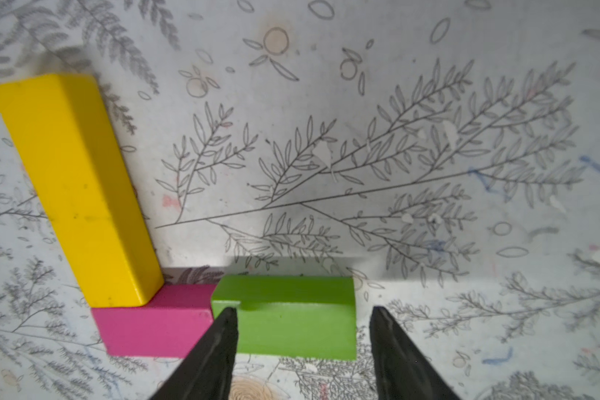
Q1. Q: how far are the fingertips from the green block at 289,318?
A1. Something like 0.9 cm.

